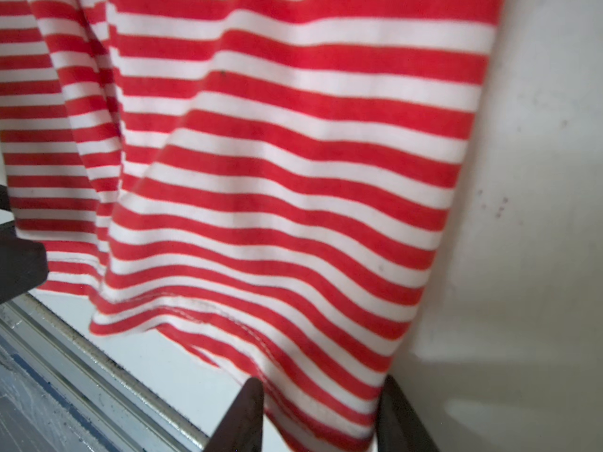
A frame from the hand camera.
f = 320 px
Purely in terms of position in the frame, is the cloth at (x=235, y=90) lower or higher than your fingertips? Higher.
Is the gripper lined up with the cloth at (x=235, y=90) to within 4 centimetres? No.
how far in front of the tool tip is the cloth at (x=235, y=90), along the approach 1.9 centimetres.
